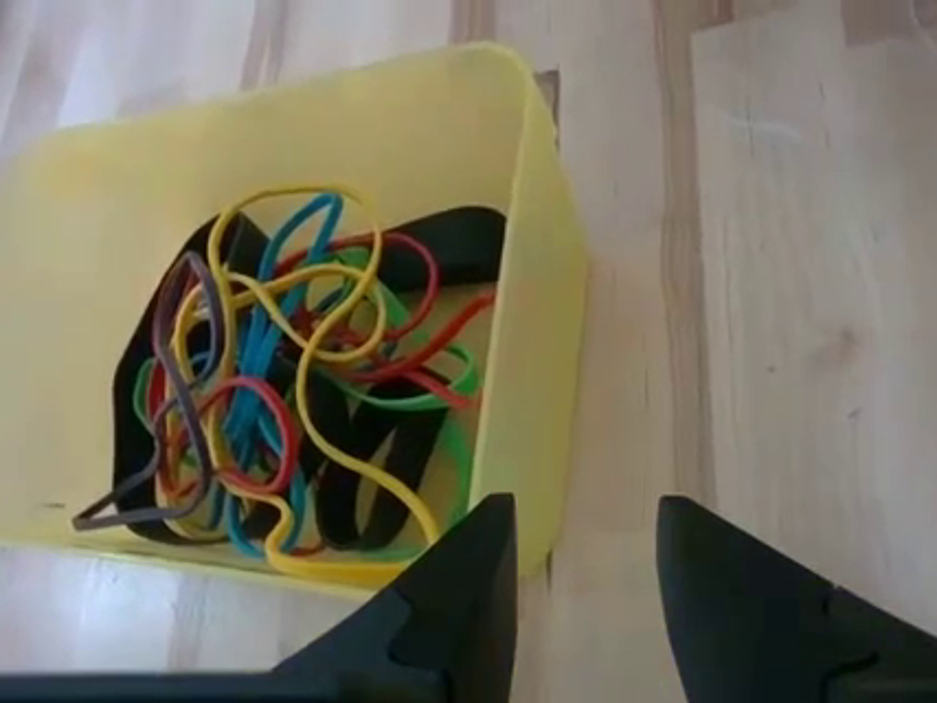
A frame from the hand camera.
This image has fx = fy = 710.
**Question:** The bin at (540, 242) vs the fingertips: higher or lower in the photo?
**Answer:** Higher.

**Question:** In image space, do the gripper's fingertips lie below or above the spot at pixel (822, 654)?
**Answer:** Above.

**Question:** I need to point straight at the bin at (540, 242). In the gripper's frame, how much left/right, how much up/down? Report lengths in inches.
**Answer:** Left 0.3 in, up 1.3 in.

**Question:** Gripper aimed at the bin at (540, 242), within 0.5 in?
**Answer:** Nope.

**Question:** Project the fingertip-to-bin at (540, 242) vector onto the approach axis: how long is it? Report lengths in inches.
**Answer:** 2.8 in.

